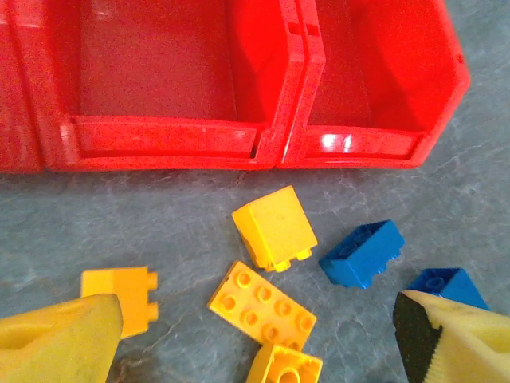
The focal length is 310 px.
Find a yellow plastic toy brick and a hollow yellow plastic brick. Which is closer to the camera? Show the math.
Yellow plastic toy brick: at (273, 225), depth ≈ 17.9 cm
Hollow yellow plastic brick: at (130, 283), depth ≈ 15.3 cm
Comparison: 15.3 < 17.9
Closer: hollow yellow plastic brick
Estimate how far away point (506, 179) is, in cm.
31.5
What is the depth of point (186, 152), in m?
0.167
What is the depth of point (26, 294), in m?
0.157
